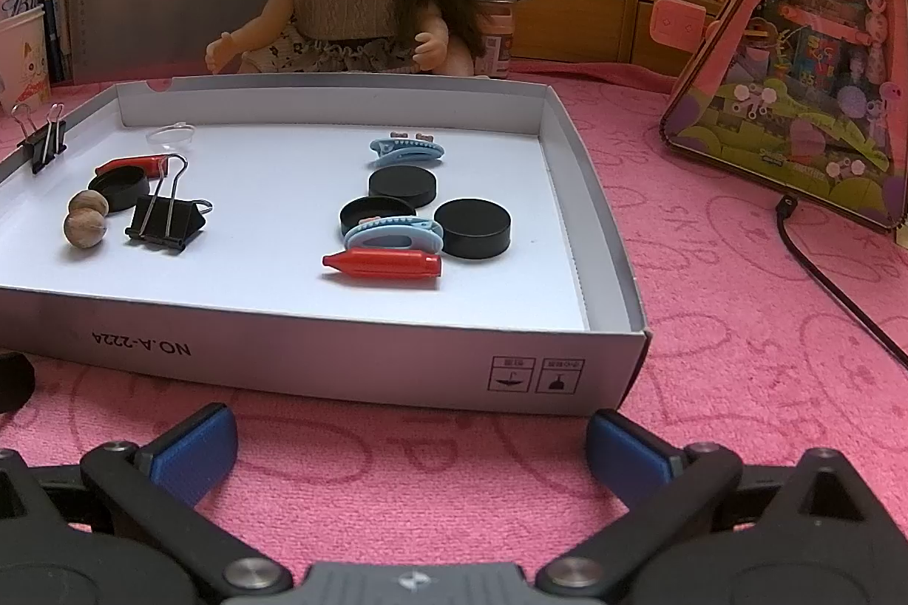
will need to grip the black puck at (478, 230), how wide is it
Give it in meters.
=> A gripper closing on the black puck at (478, 230) needs an opening of about 0.028 m.
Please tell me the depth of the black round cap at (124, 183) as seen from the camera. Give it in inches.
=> Seen from the camera, the black round cap at (124, 183) lies at a depth of 10.4 in.
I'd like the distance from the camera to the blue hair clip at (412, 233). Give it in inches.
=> Relative to the camera, the blue hair clip at (412, 233) sits at a depth of 8.5 in.
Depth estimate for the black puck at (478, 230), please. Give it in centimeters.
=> The distance from the camera to the black puck at (478, 230) is 22.5 cm.
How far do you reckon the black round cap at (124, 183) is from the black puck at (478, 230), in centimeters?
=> The straight-line distance between the black round cap at (124, 183) and the black puck at (478, 230) is 18.9 cm.
